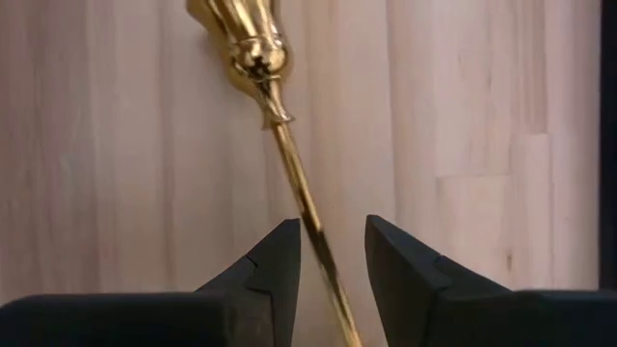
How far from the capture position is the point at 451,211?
149 mm

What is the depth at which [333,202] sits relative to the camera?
132mm

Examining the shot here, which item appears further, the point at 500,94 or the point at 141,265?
the point at 500,94

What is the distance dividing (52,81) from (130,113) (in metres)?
0.03

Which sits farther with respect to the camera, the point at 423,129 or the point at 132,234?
the point at 423,129

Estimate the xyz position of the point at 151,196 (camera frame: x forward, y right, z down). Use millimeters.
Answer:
(112, -56, 7)

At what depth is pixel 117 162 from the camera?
109 mm

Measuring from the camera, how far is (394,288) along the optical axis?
3.12 inches

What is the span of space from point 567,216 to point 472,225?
65mm

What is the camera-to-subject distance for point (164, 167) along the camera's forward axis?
0.372 feet

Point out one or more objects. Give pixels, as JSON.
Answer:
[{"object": "thin stem", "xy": [294, 178]}]

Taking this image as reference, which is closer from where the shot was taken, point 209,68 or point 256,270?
point 256,270

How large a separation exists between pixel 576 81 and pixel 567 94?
10 millimetres

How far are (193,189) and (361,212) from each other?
0.228ft

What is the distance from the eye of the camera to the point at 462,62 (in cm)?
14.8

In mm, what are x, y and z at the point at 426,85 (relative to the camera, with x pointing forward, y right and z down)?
(143, 55, -41)

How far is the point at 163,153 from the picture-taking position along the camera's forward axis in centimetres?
11.3

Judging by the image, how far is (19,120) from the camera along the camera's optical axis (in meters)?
0.10
